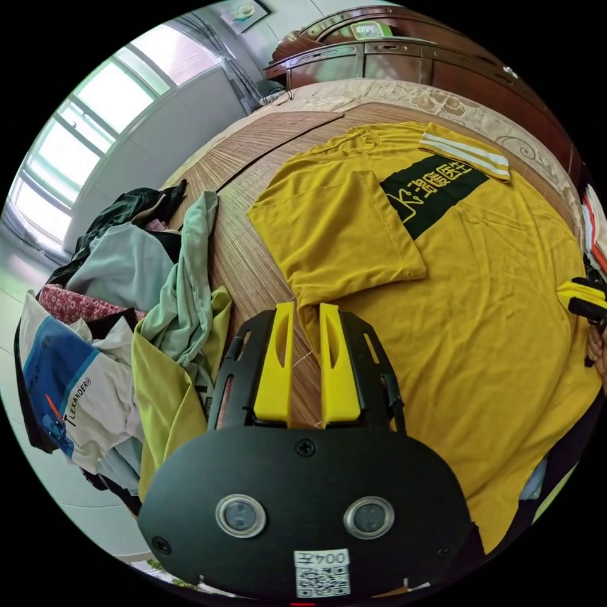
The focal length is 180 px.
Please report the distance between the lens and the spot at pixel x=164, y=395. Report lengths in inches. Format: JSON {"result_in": 5.3}
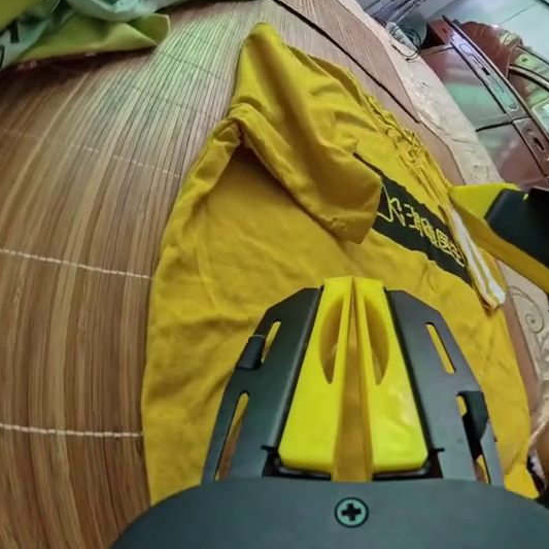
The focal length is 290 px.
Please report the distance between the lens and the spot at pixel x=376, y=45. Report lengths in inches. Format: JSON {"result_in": 28.4}
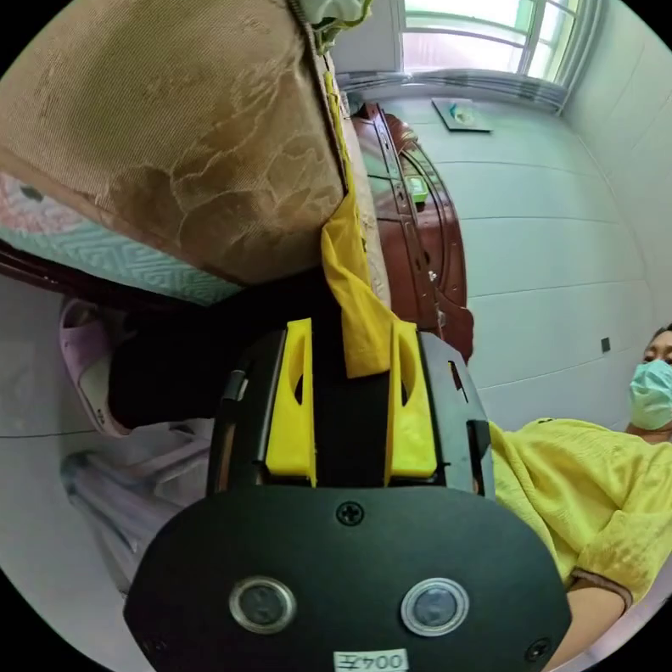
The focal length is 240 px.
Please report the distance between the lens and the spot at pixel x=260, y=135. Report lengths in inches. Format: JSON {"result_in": 4.7}
